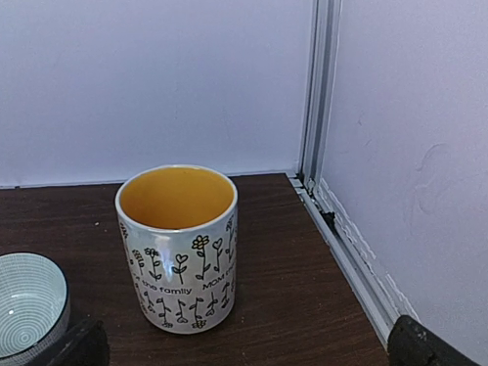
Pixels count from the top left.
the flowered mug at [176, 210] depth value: 10.8 inches
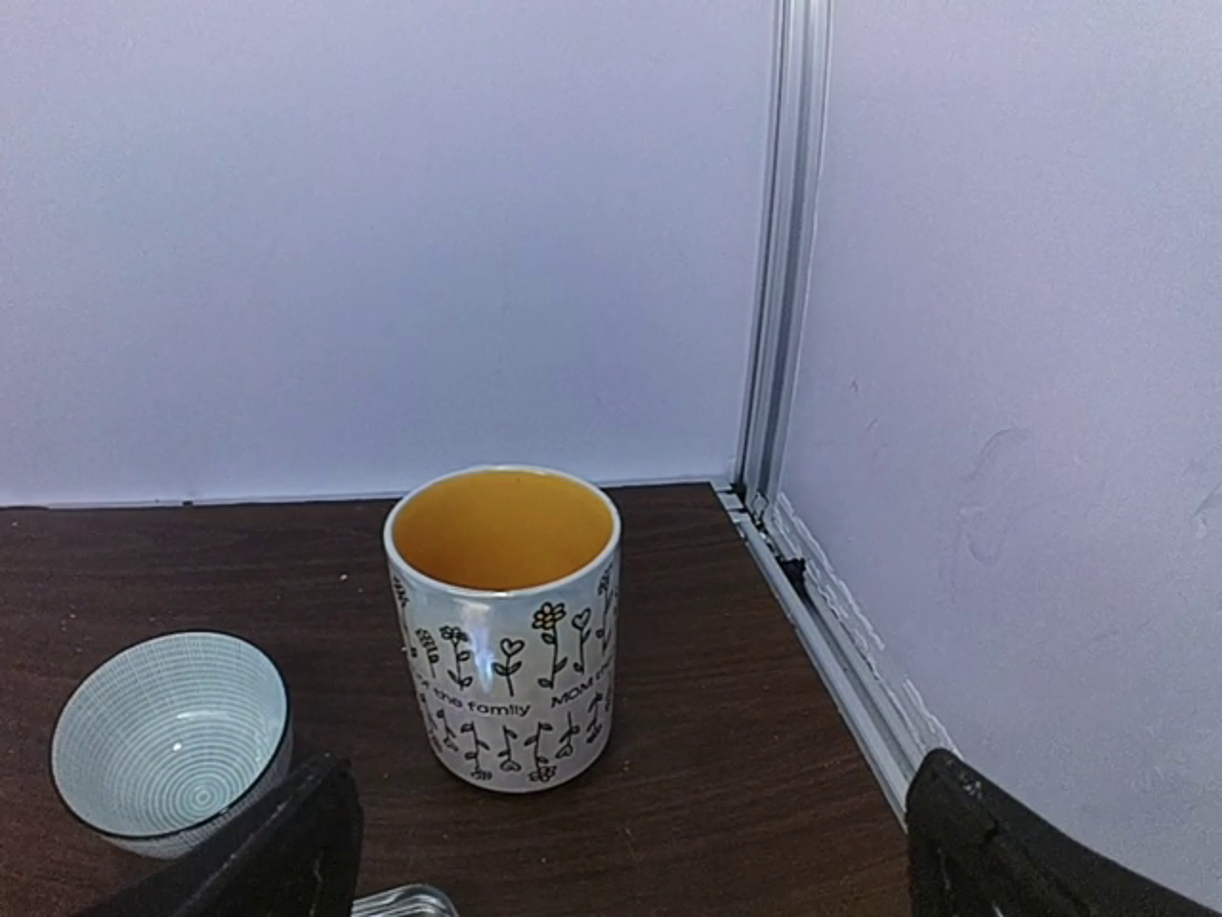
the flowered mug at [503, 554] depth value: 10.9 inches
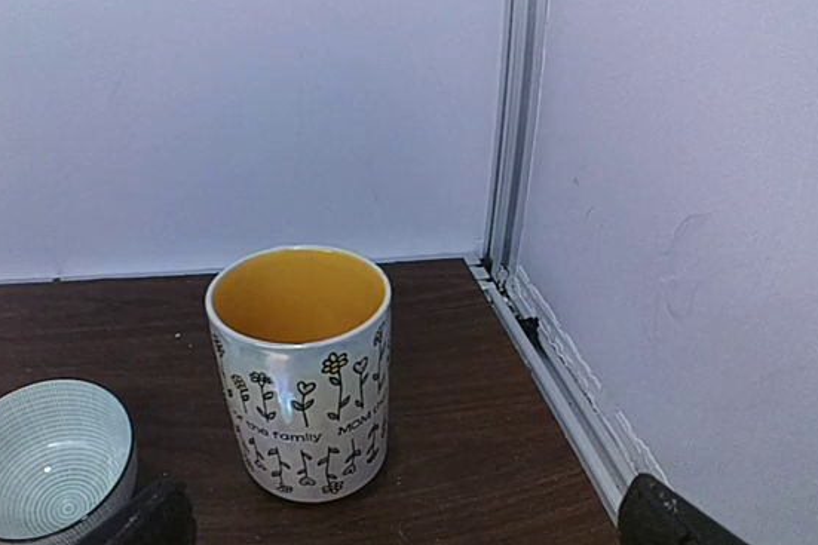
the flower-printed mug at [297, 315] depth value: 10.8 inches
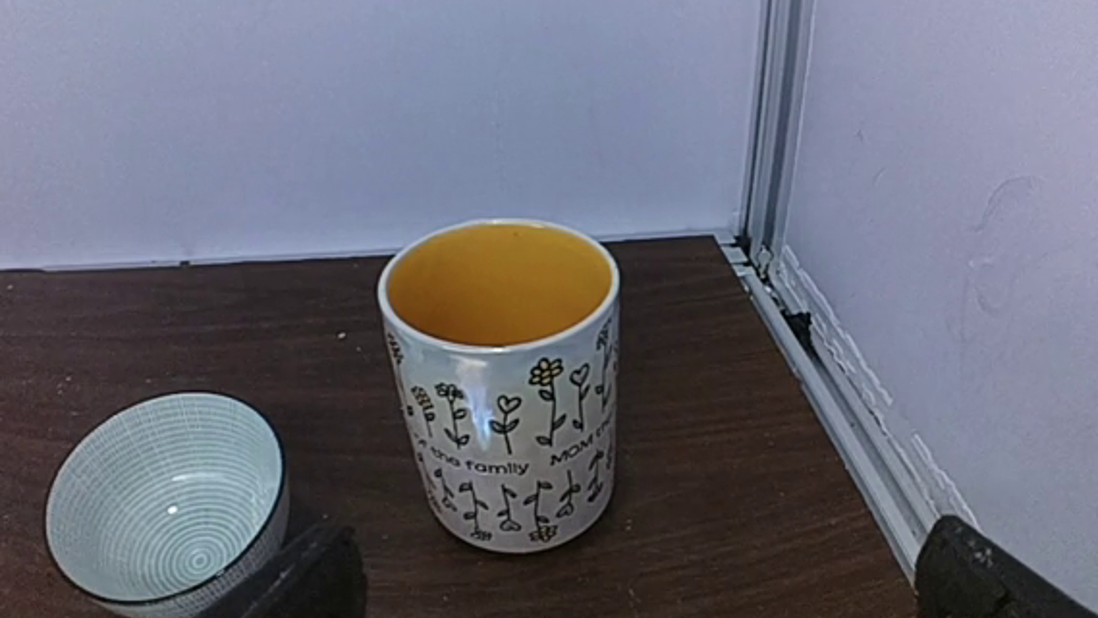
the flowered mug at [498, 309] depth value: 10.8 inches
